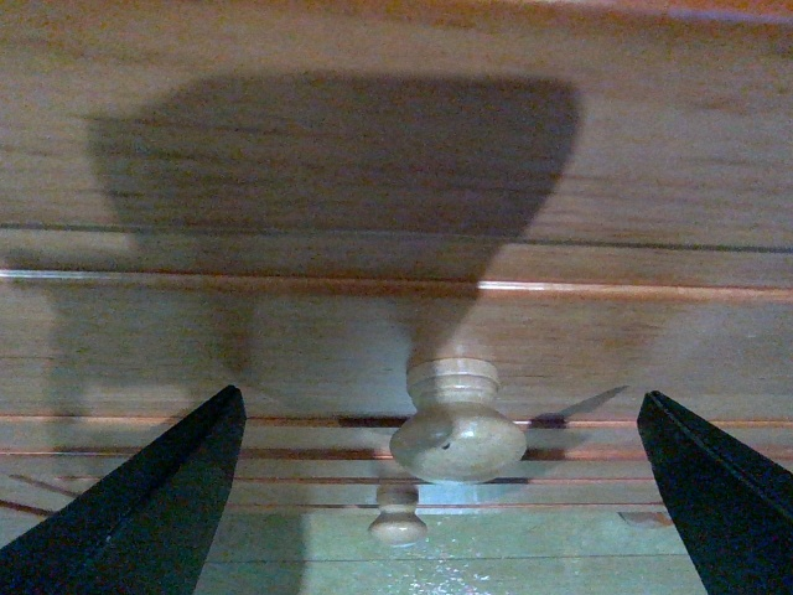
<question>Am I, at my fingertips, closer than 1 centimetre to the round wooden knob at pixel x=457, y=431? Answer yes or no.</question>
<answer>No</answer>
